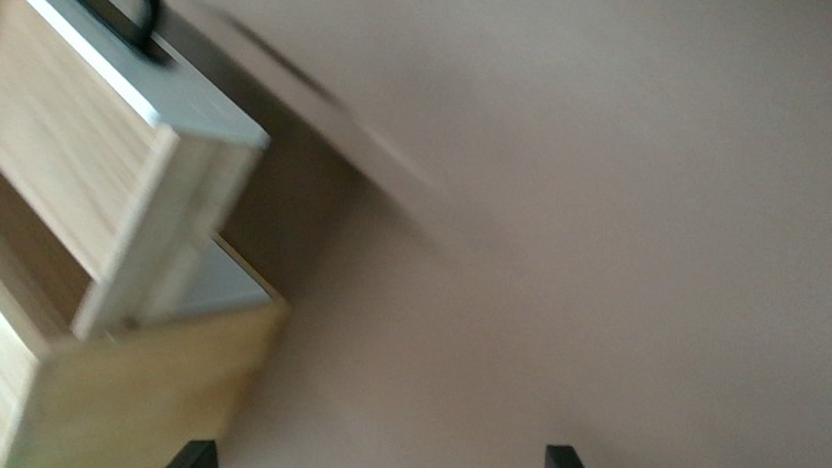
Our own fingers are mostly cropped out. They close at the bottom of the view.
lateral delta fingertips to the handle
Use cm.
left: 17.3
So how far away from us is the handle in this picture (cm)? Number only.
35.8
